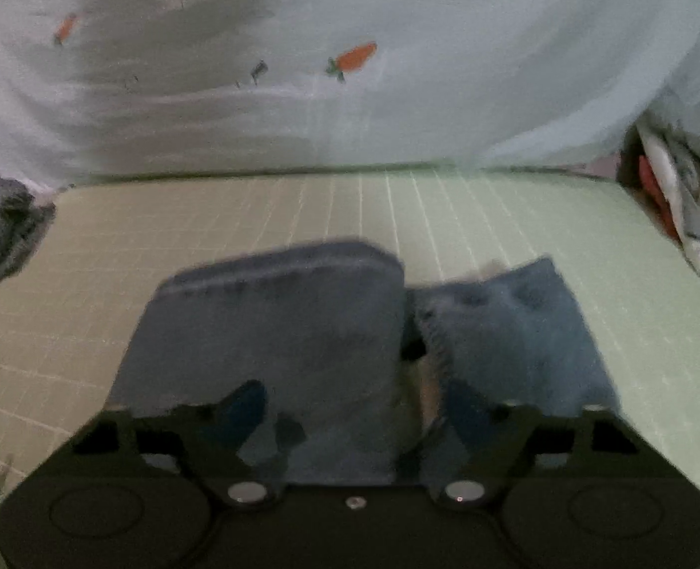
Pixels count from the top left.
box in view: no
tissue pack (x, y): not visible
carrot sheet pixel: (351, 87)
